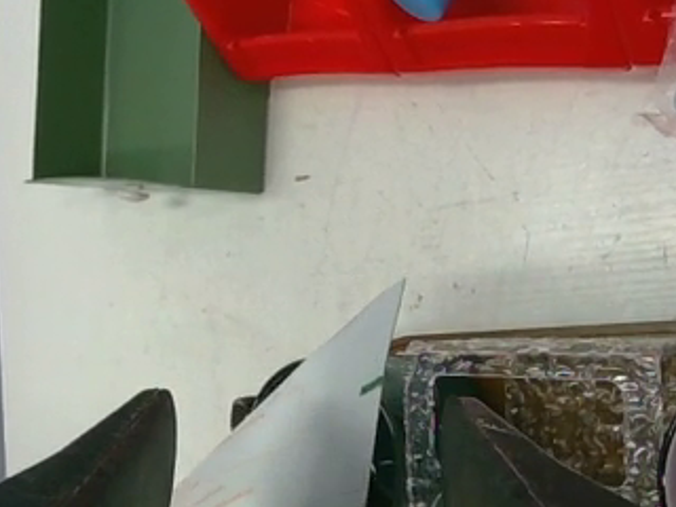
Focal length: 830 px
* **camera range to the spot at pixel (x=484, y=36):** 38.0 centimeters
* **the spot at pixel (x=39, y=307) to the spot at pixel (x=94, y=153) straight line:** 15.9 centimeters
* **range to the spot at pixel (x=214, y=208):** 56.3 centimeters
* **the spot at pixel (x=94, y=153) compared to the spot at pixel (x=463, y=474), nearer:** the spot at pixel (x=463, y=474)
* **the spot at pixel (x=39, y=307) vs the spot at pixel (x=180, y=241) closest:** the spot at pixel (x=180, y=241)
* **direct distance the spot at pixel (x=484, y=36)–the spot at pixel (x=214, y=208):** 24.5 centimeters
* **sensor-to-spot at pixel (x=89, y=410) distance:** 65.9 centimeters
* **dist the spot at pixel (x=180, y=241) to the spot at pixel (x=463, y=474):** 48.6 centimeters
